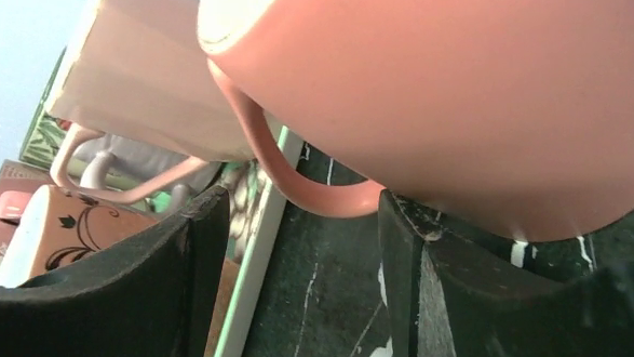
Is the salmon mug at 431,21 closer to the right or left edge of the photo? right
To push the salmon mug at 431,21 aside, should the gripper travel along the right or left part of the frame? right
